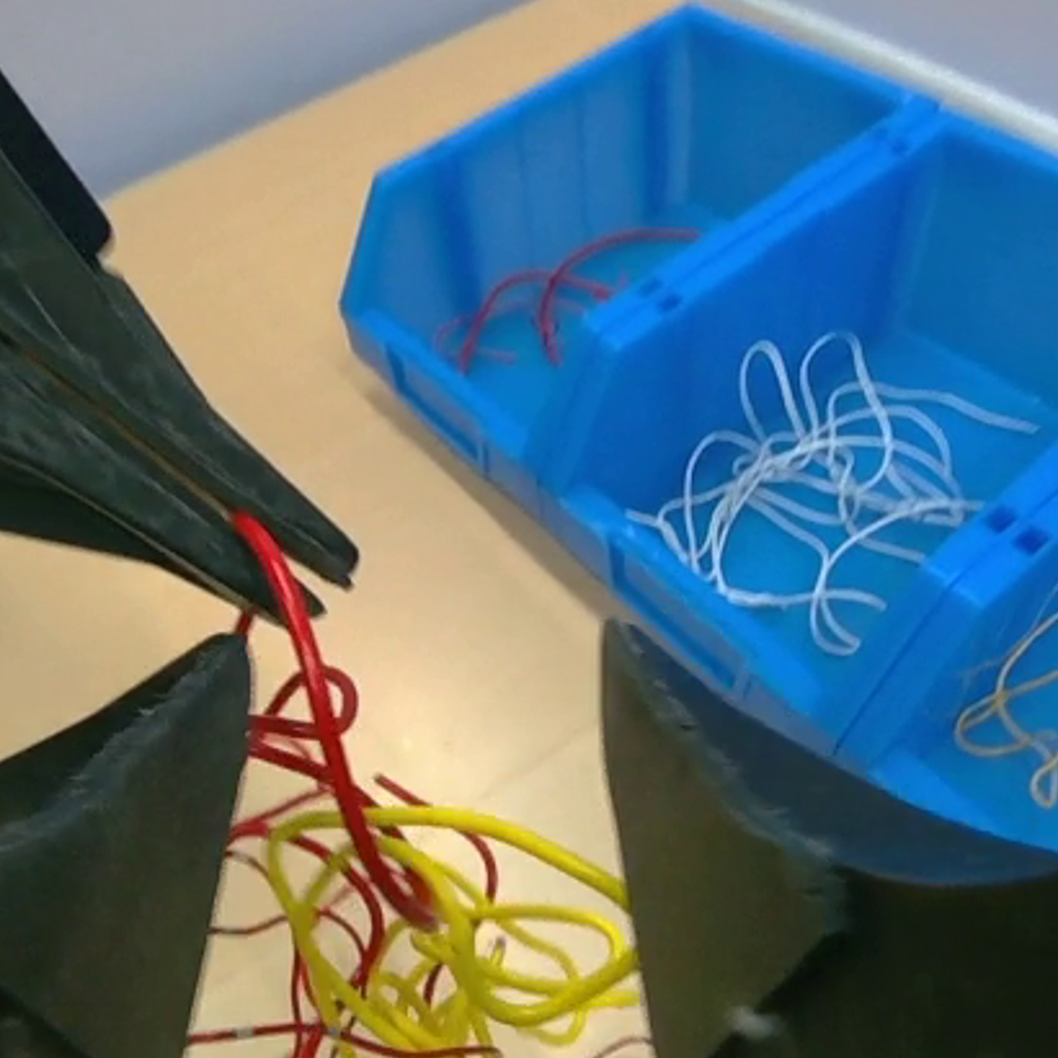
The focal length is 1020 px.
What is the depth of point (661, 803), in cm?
10.1
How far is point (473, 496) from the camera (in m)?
0.482
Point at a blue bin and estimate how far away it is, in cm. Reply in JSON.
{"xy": [703, 122], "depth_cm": 53.9}
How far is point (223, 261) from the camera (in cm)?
62.4
